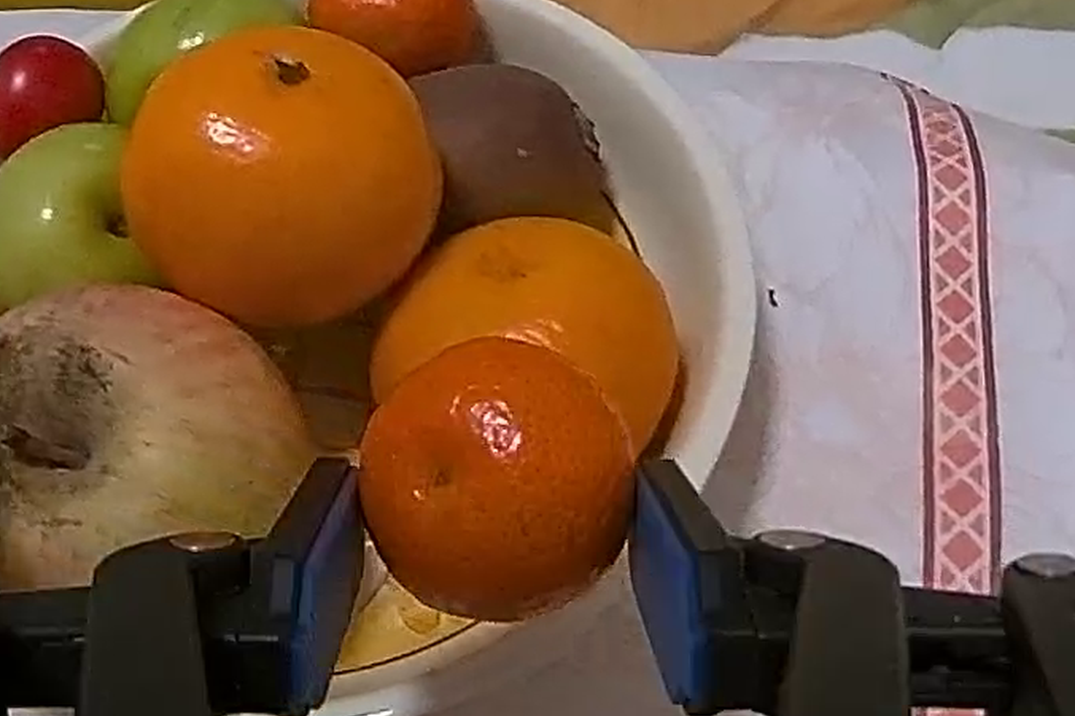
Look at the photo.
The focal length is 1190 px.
<question>Would pulling the big round orange at pixel (279, 180) to the right bring it closer to the centre of the photo?</question>
<answer>Yes.</answer>
<question>Is the claim 'the big round orange at pixel (279, 180) is not on the right side of the photo' correct?</question>
<answer>Yes.</answer>
<question>Is `depth(the medium orange at pixel (500, 474)) - depth(the big round orange at pixel (279, 180))` positive or negative?</question>
<answer>Negative.</answer>
